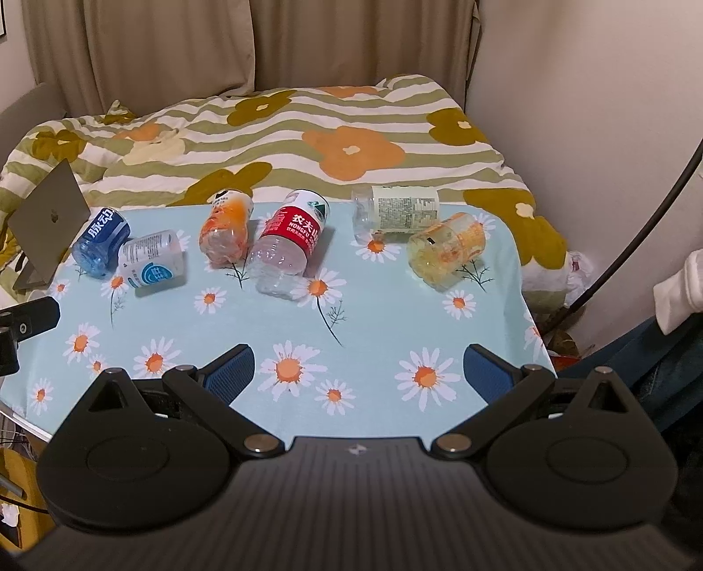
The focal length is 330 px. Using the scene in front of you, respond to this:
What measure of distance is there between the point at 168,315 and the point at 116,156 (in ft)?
2.98

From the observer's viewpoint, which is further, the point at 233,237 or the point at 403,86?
the point at 403,86

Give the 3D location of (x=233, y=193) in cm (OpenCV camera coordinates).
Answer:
(-15.5, -10.5, 38.4)

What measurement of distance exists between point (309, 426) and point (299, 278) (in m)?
0.16

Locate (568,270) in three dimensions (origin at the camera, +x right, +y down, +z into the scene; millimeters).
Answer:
(393, -11, 520)

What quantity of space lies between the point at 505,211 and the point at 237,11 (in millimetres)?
1190

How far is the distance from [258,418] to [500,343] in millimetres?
250

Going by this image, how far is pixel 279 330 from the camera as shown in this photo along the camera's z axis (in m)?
0.33

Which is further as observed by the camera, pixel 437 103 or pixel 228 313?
pixel 437 103

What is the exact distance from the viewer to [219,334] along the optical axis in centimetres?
32.3

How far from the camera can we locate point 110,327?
320 millimetres

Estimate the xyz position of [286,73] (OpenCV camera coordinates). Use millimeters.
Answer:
(-312, -904, 1235)

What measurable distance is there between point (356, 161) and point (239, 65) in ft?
2.56

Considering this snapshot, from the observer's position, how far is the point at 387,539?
1.38 inches

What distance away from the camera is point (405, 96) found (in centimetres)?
108.5

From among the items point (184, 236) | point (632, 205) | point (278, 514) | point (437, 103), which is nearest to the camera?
point (278, 514)

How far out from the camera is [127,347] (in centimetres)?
30.5

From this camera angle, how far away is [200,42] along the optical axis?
99.0 cm

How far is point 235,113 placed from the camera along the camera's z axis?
106.1 cm

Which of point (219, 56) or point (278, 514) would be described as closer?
point (278, 514)

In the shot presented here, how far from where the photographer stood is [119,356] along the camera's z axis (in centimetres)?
29.7

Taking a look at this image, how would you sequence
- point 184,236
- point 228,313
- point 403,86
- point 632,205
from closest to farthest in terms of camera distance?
point 228,313
point 184,236
point 632,205
point 403,86

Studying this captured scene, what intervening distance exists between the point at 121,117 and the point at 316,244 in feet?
5.16
